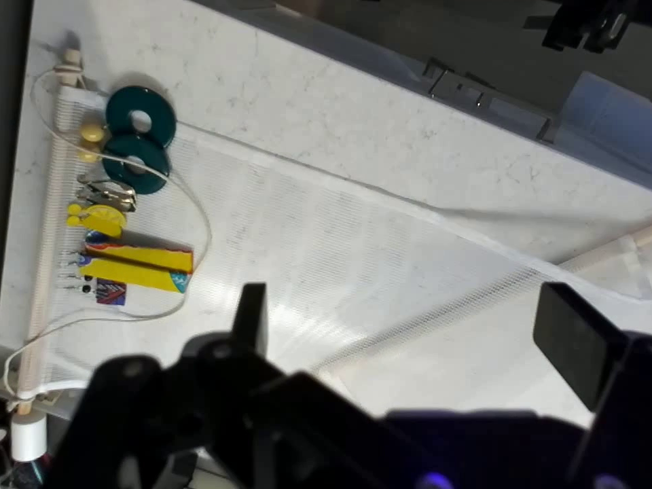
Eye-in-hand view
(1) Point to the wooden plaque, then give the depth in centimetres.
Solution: not found
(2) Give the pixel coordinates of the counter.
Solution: (275,95)
